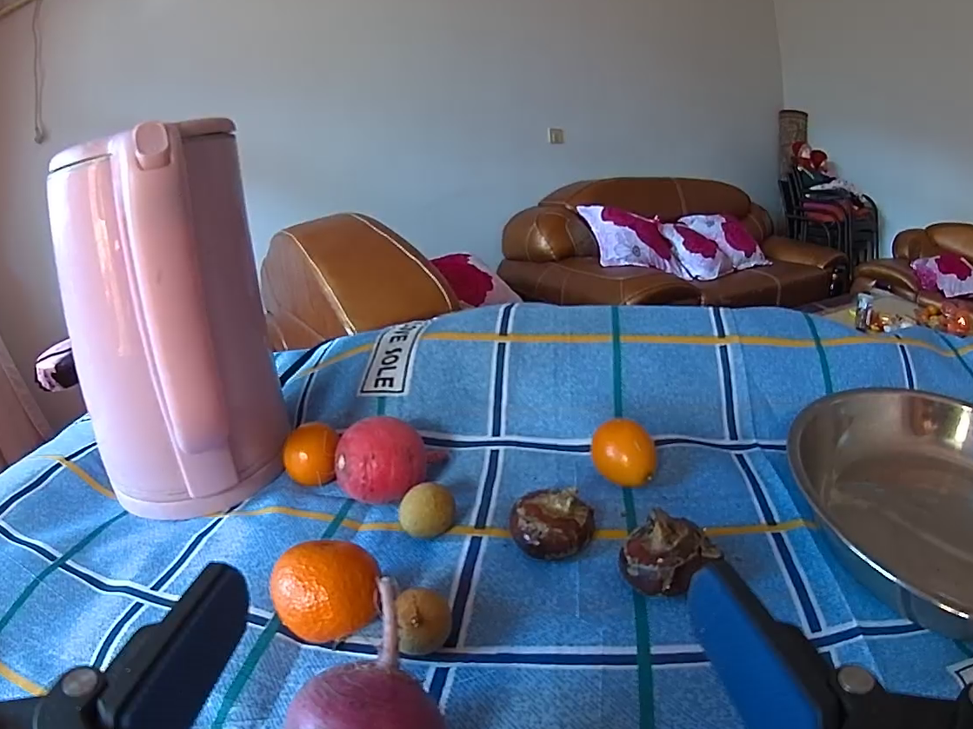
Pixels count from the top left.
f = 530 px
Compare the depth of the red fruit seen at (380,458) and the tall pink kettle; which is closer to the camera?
tall pink kettle
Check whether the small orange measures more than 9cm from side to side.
no
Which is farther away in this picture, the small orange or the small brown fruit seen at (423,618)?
small orange
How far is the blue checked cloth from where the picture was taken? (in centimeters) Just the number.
17.5
